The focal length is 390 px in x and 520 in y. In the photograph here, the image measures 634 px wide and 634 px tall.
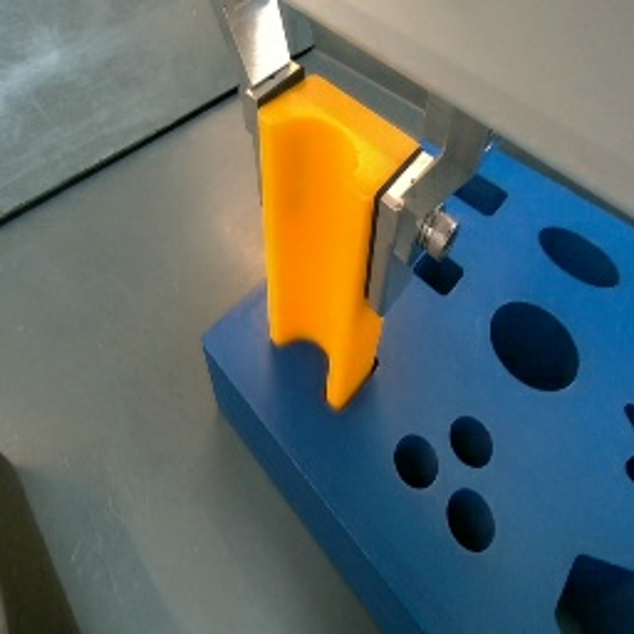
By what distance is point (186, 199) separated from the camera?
1.088 feet

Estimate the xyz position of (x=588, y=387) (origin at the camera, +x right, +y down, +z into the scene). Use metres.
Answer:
(0.133, 0.025, 0.183)

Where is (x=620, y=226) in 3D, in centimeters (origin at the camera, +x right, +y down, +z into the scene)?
(19.4, -4.2, 23.9)

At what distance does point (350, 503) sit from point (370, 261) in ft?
0.253

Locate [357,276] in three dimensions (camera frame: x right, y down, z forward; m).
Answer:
(0.016, -0.010, 0.129)

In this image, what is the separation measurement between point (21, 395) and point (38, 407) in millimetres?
16

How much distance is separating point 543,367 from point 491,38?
0.192 meters

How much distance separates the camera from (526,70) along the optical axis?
0.065 metres

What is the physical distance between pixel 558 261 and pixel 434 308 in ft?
0.352

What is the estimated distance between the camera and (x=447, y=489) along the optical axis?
15.9 centimetres

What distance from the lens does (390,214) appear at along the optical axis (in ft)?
0.351

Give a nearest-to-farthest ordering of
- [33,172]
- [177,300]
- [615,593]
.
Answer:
[615,593] < [177,300] < [33,172]

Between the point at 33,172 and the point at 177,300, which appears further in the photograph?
the point at 33,172

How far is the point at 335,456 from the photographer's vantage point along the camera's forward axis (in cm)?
16.6

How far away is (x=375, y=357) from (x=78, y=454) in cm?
17.2

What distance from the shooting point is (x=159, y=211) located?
0.325 m

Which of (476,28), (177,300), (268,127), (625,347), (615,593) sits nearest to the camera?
(476,28)

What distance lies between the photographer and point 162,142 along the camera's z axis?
1.238 feet

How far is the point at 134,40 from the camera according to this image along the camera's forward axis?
14.56 inches

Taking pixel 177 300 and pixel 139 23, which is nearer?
pixel 177 300

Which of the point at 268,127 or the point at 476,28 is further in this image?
the point at 268,127

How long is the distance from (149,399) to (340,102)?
17.8cm

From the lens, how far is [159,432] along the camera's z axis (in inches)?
8.87
